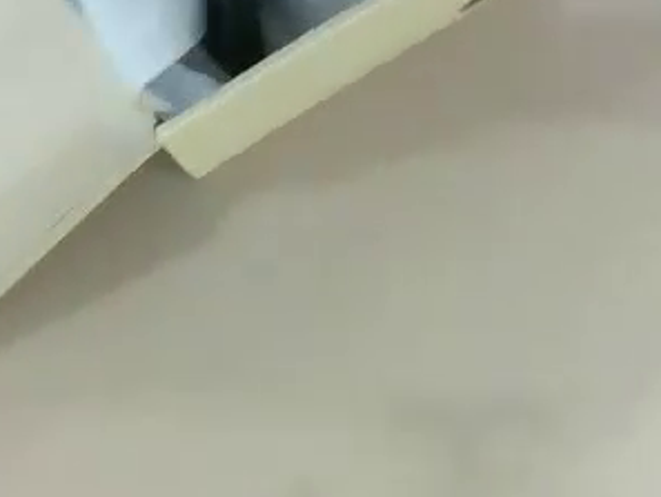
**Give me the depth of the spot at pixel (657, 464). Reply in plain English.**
Estimated at 0.394 m.

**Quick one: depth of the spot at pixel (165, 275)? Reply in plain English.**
Close to 0.406 m.

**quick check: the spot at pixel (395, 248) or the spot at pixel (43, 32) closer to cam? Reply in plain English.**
The spot at pixel (43, 32) is the nearer one.

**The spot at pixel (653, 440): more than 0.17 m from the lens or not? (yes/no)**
Yes

